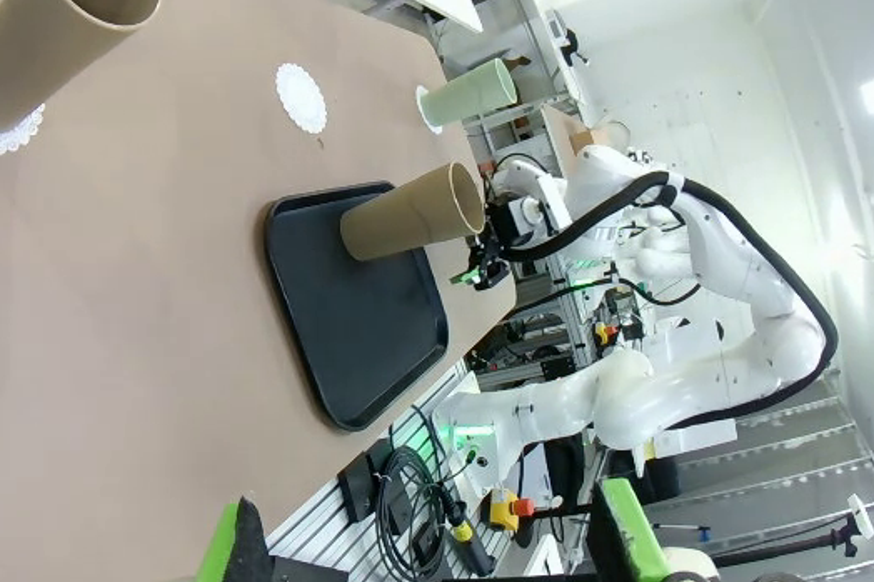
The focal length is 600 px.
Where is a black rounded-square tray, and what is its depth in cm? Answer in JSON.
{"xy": [369, 326], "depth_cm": 73.5}
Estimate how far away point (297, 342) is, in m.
0.611
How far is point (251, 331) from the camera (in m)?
0.560
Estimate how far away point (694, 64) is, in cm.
412.2
